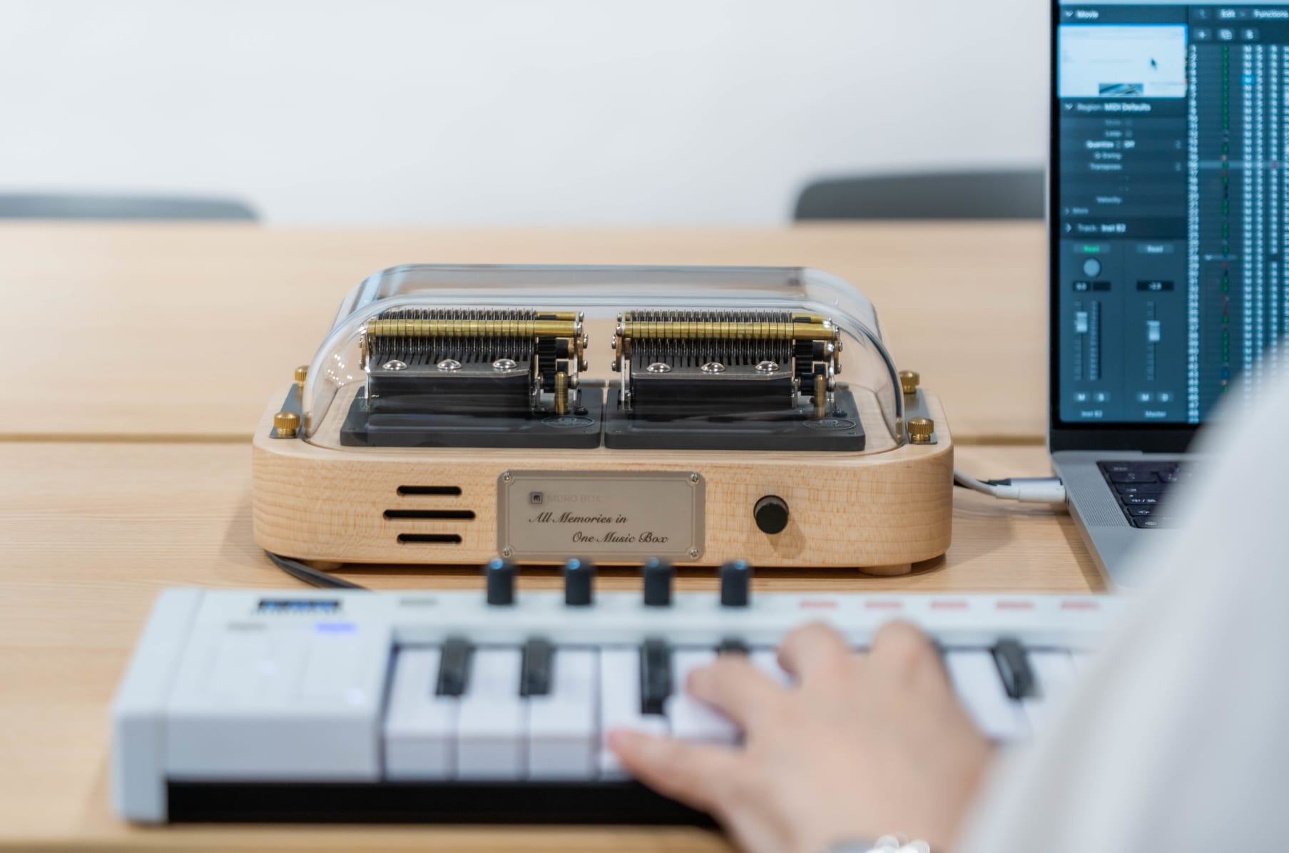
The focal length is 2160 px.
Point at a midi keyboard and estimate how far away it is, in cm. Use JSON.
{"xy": [499, 692], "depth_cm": 63.0}
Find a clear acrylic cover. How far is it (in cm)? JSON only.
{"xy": [606, 362], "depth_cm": 82.6}
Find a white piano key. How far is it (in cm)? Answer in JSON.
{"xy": [566, 719], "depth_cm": 61.6}
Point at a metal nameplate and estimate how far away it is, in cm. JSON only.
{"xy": [600, 514], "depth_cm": 74.9}
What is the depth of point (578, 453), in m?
0.752
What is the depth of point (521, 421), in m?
0.764
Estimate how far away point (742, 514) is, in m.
0.748
